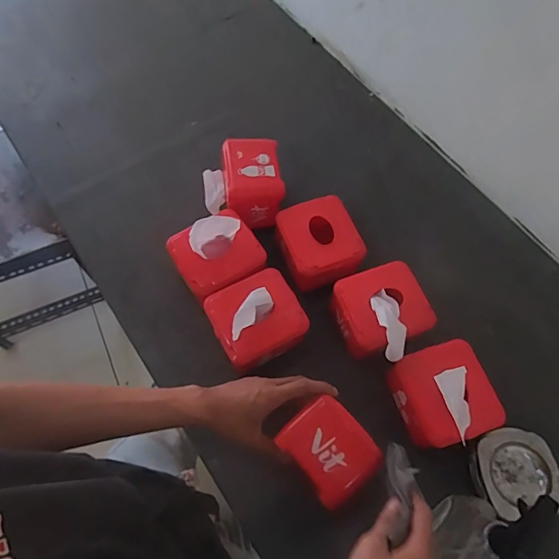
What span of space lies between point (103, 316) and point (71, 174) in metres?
0.717

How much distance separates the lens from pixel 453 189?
0.816 m

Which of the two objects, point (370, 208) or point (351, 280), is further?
point (370, 208)

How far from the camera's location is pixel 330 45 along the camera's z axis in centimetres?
99.5

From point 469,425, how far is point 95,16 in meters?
1.208

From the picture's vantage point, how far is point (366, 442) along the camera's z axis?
533 millimetres

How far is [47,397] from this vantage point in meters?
0.431

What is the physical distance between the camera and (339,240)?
2.252 ft

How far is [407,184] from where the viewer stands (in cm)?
84.2

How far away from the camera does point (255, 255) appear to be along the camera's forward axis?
66.9 centimetres

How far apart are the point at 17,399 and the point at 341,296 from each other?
42.0 cm

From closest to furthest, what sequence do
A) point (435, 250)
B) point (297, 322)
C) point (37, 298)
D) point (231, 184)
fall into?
1. point (297, 322)
2. point (231, 184)
3. point (435, 250)
4. point (37, 298)

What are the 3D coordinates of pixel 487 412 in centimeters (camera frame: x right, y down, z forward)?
(27.8, 17.8, 58.3)

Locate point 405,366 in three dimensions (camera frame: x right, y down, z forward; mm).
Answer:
(180, 125, 624)

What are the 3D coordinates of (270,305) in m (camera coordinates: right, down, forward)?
(-0.012, 0.037, 0.629)

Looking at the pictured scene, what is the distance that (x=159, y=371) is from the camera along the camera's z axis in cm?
66.3

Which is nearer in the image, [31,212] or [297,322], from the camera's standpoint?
[297,322]

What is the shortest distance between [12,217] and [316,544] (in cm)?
109.4

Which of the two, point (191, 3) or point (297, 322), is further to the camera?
point (191, 3)

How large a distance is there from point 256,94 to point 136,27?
0.490m

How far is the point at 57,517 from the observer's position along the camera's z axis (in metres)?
0.380

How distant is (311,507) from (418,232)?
499 mm

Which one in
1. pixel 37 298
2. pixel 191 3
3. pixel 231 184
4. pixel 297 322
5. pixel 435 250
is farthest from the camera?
pixel 37 298
